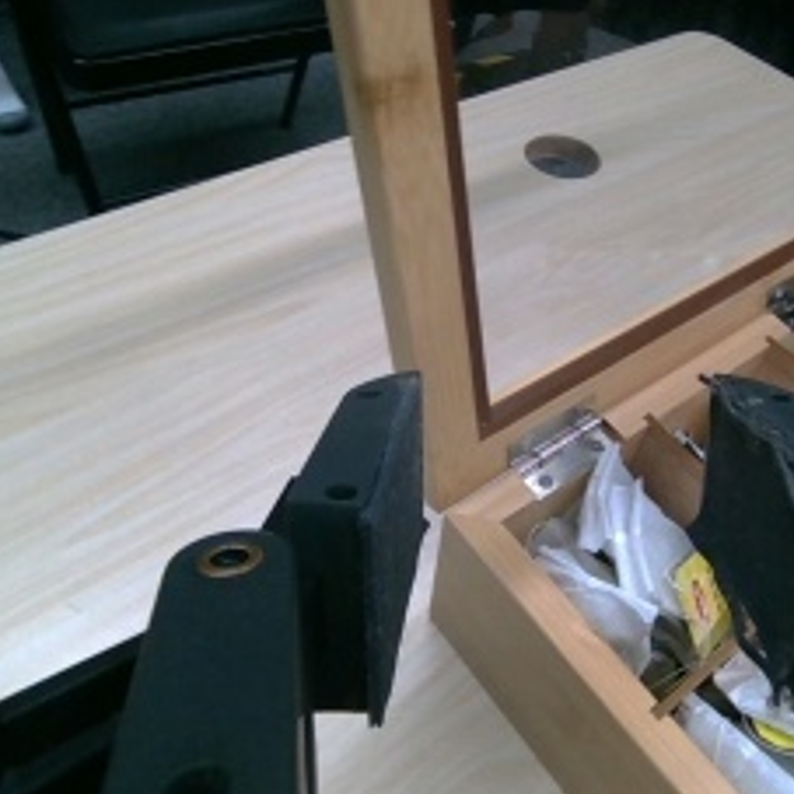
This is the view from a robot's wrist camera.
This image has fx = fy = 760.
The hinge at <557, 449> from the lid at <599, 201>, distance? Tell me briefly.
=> They're about 79 mm apart.
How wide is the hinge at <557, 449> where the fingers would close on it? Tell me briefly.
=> Maybe 19 mm.
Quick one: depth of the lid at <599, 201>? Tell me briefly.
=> Maybe 231 mm.
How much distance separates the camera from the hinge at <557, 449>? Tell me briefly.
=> Maybe 246 mm.
